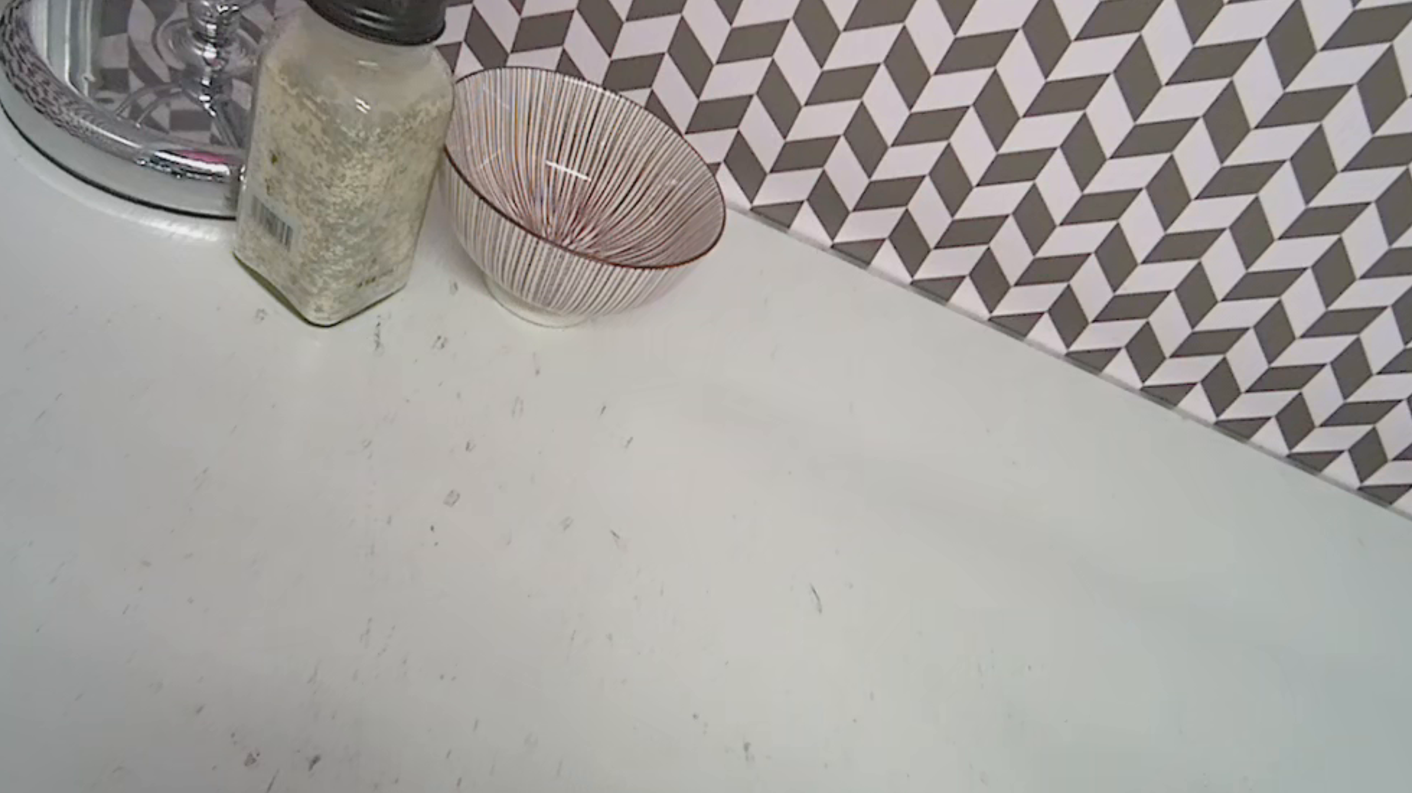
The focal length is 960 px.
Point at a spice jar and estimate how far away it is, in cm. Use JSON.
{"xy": [355, 97], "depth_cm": 28.7}
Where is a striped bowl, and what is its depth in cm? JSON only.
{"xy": [576, 192], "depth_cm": 41.2}
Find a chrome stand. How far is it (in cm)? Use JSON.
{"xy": [124, 42], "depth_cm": 38.5}
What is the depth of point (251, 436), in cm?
30.2
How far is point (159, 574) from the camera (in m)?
0.260
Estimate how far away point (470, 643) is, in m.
0.282
